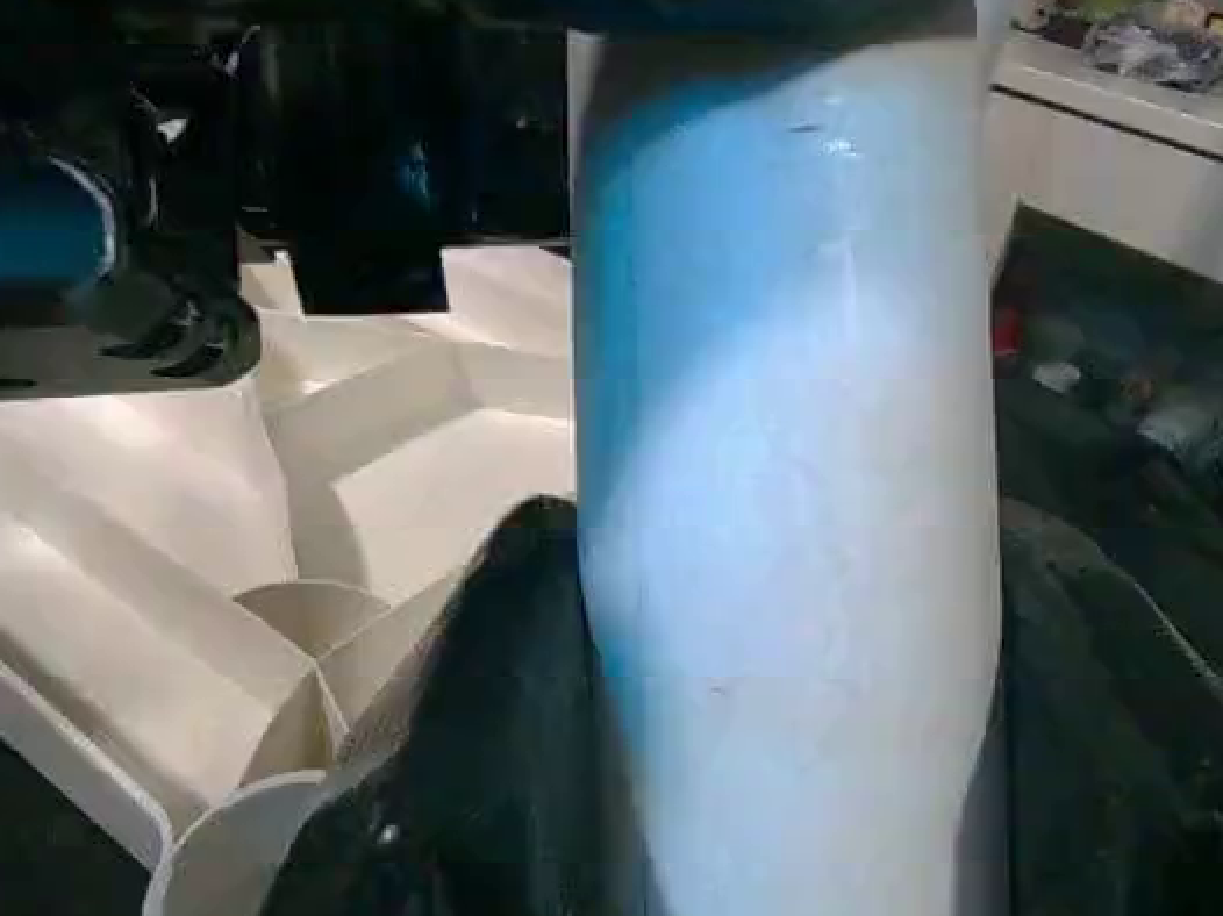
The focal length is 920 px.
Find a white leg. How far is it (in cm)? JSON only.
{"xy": [787, 494], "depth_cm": 7.7}
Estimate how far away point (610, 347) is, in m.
0.083
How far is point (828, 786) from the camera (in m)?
0.077
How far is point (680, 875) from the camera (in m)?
0.079
